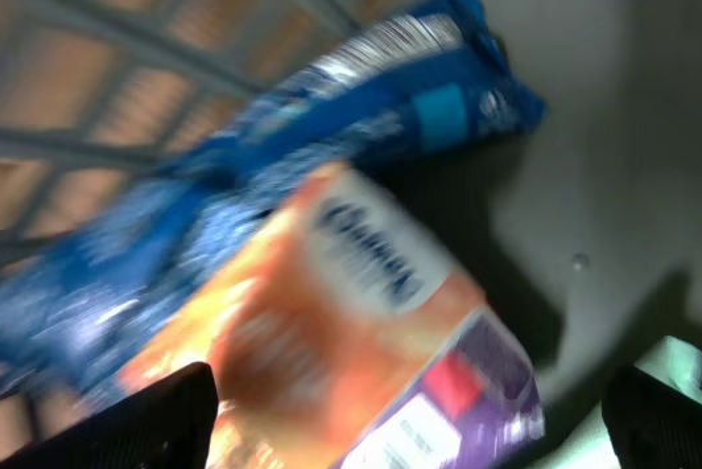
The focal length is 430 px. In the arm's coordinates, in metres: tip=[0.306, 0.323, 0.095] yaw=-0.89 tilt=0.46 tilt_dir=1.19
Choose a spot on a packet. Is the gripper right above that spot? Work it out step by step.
Packet: at (372, 371)
Spot straight below the gripper: (411, 373)
Error right in the image ≈ -0.009 m
Error up in the image ≈ 0.001 m
Image right, in the arm's axes = (cos(yaw), sin(yaw)) = (cos(-0.89), sin(-0.89)) = (0.629, -0.777)
Image up, in the arm's axes = (-sin(yaw), cos(yaw)) = (0.777, 0.629)
Move = error right × image right + error up × image up = -0.009 × (0.629, -0.777) + 0.001 × (0.777, 0.629) = (-0.005, 0.008) m
New position = tip + move = (0.306, 0.323) + (-0.005, 0.008) = (0.301, 0.331) m
Length of the move = √((-0.005)² + 0.008²) = 0.009 m
Lined up (within 0.02 m)? 0.009 < 0.02, so yes
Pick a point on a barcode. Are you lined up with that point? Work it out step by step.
Barcode: at (405, 38)
Spot straight below the gripper: (411, 373)
Error right in the image ≈ -0.009 m
Error up in the image ≈ 0.091 m
Image right, in the arm's axes = (cos(yaw), sin(yaw)) = (cos(-0.89), sin(-0.89)) = (0.629, -0.777)
Image up, in the arm's axes = (-sin(yaw), cos(yaw)) = (0.777, 0.629)
Move = error right × image right + error up × image up = -0.009 × (0.629, -0.777) + 0.091 × (0.777, 0.629) = (0.065, 0.064) m
New position = tip + move = (0.306, 0.323) + (0.065, 0.064) = (0.371, 0.387) m
Length of the move = √(0.065² + 0.064²) = 0.091 m
Lined up (within 0.02 m)? 0.091 ≥ 0.02, so no
